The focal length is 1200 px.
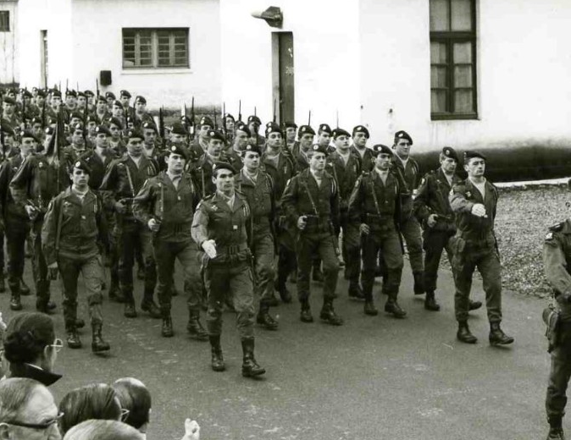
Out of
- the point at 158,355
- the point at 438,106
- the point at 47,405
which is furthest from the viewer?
the point at 438,106

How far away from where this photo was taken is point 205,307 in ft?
44.8

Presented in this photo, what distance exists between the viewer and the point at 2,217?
547 inches

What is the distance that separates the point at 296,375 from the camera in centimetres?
1087

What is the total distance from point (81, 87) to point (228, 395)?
24.2m

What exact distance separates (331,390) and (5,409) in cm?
605

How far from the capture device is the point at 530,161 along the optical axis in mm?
22680

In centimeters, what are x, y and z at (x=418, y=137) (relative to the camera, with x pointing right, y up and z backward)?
(236, 147, -2151)

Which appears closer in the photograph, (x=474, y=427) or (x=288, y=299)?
(x=474, y=427)

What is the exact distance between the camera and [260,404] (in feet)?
32.8

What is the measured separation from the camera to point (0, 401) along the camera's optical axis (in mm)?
4555

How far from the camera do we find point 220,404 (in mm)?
10037

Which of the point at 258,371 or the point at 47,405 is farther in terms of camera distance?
the point at 258,371

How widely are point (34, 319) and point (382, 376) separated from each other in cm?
527

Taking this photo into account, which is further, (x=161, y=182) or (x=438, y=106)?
(x=438, y=106)

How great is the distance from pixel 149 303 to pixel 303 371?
3024mm

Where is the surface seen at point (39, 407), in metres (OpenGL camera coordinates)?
(-0.94, -0.71, -4.56)

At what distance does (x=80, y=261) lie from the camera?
11995 mm

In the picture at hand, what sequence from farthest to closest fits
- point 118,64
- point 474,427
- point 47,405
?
point 118,64
point 474,427
point 47,405

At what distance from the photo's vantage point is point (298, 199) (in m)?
13.3

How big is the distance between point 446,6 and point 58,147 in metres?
10.1

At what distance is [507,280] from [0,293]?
20.1 ft

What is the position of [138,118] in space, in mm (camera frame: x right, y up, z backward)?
(-2655, 1829, -21654)
